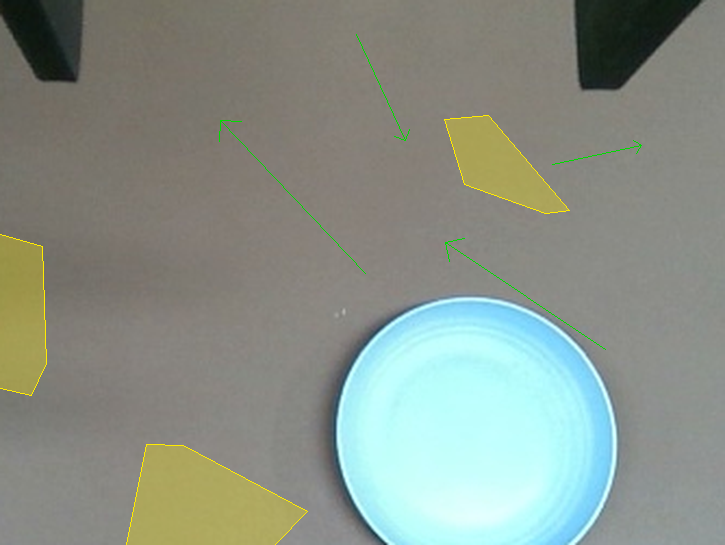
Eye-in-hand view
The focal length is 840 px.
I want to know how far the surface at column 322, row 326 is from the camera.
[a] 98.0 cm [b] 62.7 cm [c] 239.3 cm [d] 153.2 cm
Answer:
b
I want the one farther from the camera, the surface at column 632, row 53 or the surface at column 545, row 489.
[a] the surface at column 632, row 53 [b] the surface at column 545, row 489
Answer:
b
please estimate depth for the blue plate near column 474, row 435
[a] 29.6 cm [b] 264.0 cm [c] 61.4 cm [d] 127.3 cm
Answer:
c
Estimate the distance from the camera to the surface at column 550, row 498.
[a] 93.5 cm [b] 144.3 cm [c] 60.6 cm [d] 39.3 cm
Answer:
c
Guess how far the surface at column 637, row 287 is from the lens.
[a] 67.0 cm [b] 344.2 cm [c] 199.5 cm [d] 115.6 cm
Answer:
a
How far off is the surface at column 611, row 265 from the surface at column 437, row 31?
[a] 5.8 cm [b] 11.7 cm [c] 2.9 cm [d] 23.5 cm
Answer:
d
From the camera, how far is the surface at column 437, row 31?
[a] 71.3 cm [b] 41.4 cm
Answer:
a
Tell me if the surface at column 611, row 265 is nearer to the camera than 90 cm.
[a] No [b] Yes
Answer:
b
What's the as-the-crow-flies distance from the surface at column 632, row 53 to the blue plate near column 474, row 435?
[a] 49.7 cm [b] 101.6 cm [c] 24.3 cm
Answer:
a
